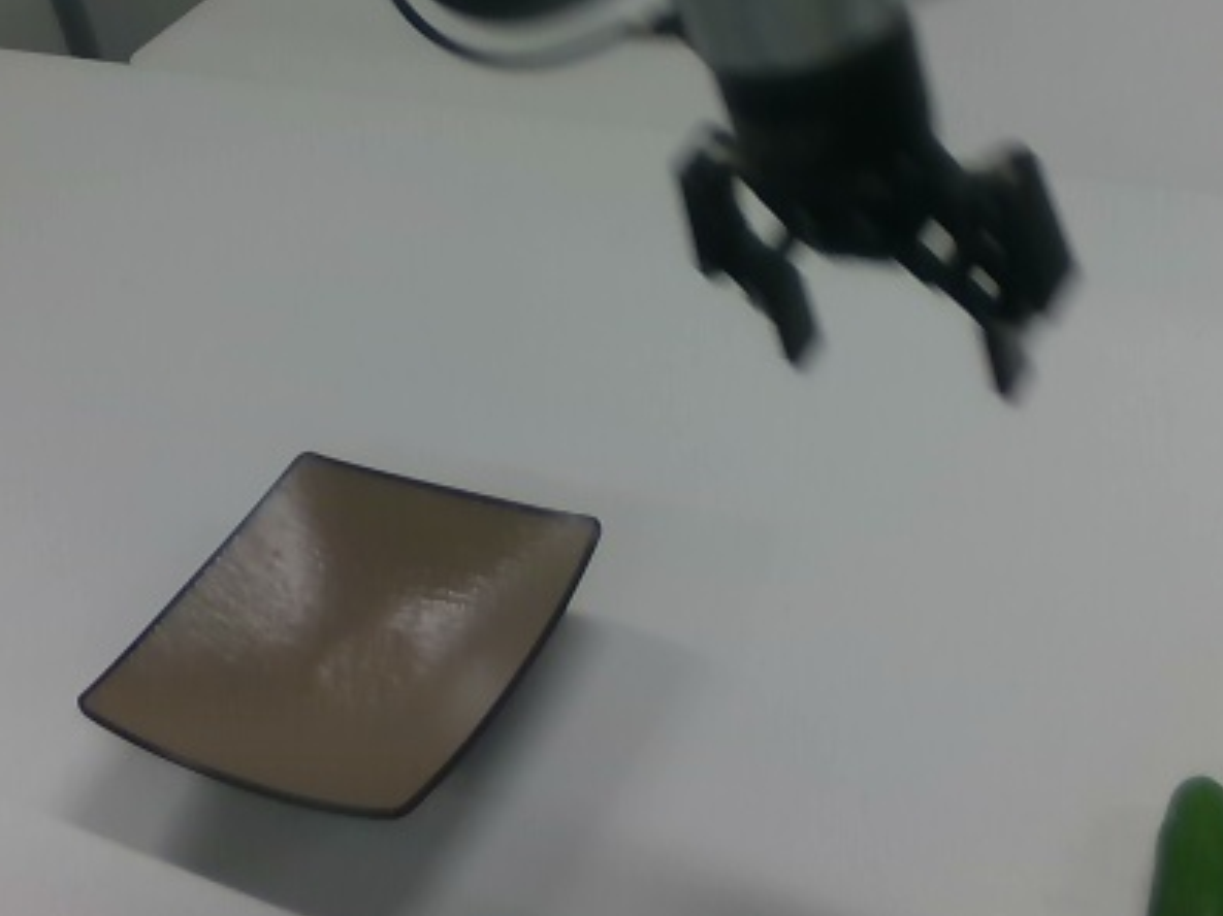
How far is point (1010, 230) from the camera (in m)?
0.66
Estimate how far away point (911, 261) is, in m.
0.69
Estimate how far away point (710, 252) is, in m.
0.75
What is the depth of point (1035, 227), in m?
0.67
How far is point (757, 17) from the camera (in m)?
0.62
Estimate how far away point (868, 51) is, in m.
0.64
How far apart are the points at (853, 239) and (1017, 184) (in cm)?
7.1
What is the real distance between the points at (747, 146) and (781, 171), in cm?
1.6
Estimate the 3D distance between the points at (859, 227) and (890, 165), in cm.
2.8
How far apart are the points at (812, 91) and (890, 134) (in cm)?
3.5
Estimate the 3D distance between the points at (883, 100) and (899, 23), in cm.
2.7
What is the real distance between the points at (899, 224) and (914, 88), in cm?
5.5
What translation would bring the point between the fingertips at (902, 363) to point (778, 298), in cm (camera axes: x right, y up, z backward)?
-4.9, 2.6, -0.3
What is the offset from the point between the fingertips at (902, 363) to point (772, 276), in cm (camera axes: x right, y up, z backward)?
-5.3, 3.5, 0.9
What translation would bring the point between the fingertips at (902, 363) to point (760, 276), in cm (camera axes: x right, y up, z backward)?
-5.7, 3.5, 0.6
